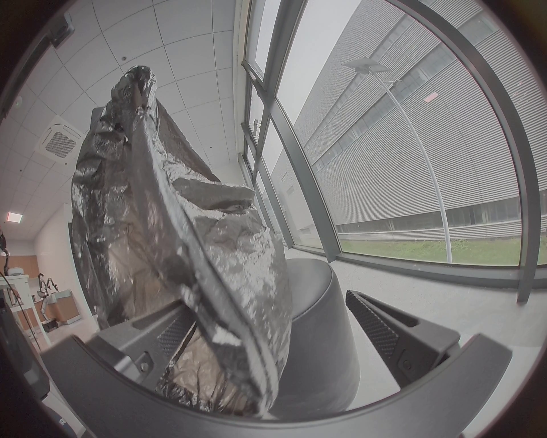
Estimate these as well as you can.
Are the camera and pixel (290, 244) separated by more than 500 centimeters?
nope
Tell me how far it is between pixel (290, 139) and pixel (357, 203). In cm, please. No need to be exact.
~92 centimeters
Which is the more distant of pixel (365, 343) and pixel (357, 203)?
It's pixel (357, 203).
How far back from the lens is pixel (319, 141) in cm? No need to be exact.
That's 113 centimeters.
